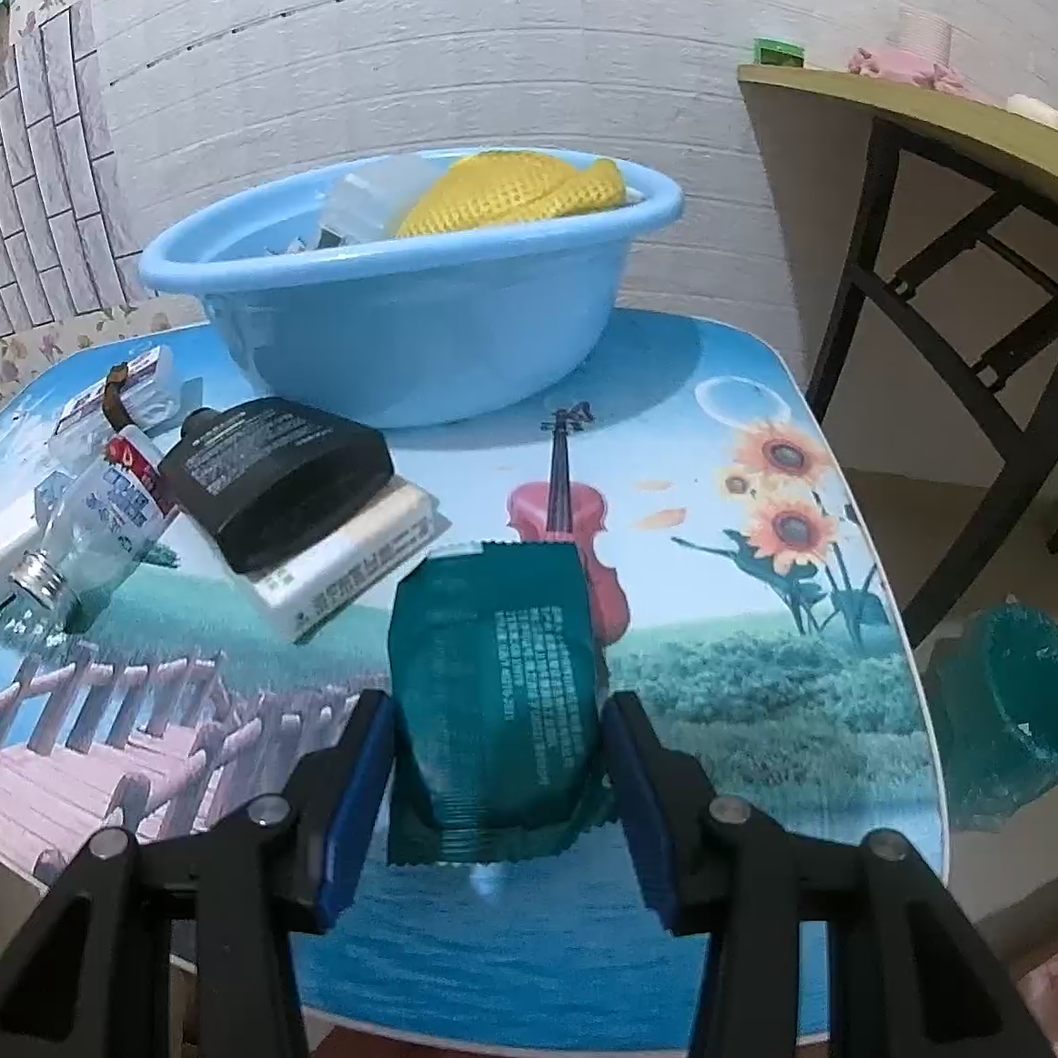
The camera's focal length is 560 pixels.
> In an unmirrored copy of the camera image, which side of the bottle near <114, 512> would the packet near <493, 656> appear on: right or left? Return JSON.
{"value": "right"}
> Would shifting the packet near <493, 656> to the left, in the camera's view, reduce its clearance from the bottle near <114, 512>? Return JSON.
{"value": "yes"}
